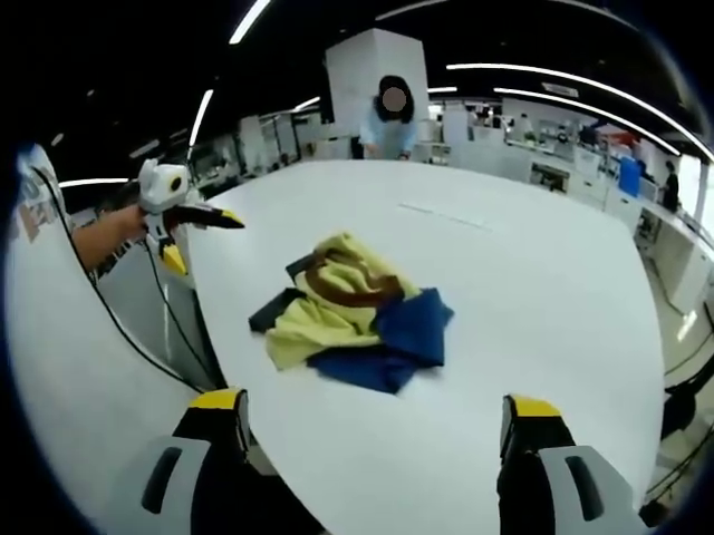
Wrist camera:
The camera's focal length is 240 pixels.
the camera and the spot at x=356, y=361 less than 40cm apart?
Yes
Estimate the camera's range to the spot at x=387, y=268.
32.3cm
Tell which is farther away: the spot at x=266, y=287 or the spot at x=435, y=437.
The spot at x=266, y=287
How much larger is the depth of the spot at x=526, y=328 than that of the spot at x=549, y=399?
8.3cm
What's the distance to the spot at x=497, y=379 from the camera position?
21.6cm
